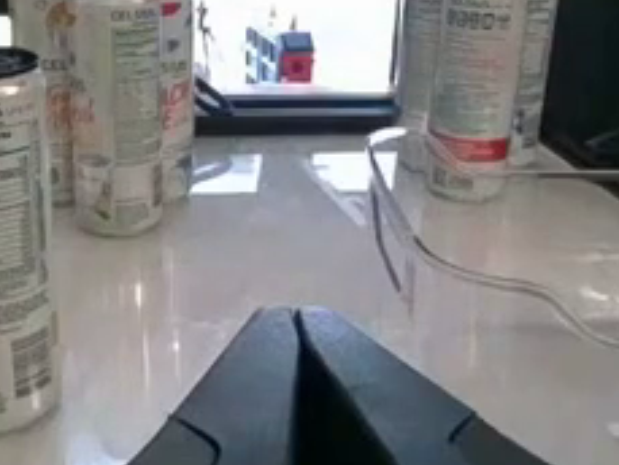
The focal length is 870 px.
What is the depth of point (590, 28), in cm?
80.2
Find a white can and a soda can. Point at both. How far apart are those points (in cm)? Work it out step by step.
White can: at (114, 41), depth ≈ 51.9 cm
Soda can: at (44, 14), depth ≈ 54.3 cm
Offset in the image plane ≈ 5.1 cm
Depth offset = 54.3 − 51.9 = 2.4 cm
Total distance = √(offset in the image plane² + depth offset²) = √(5.1² + 2.4²) = 5.6 cm
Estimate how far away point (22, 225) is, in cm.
35.2
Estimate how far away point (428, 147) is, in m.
0.637
